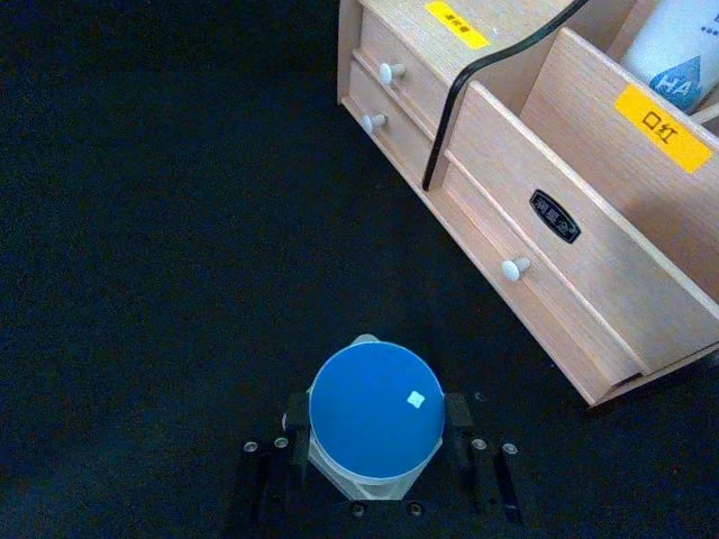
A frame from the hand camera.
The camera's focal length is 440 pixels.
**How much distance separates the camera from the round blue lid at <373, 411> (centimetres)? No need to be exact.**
15 centimetres.

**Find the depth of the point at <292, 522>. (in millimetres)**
101 millimetres.

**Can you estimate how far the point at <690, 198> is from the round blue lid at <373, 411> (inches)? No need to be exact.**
7 inches.

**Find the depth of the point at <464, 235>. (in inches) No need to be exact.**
11 inches.

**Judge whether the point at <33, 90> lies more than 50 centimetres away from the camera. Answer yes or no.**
No.

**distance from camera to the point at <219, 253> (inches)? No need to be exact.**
10 inches.

